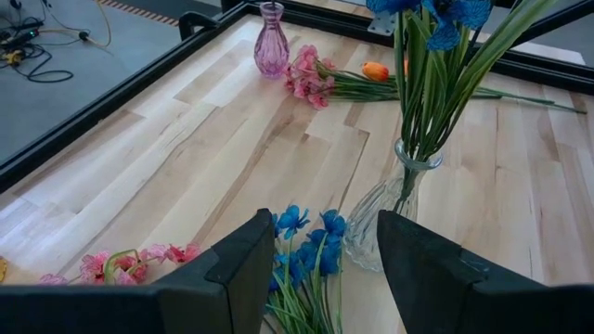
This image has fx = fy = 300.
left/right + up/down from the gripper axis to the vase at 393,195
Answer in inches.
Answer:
2.7 inches to the right, then 2.1 inches down
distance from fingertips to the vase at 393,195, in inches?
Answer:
6.4 inches
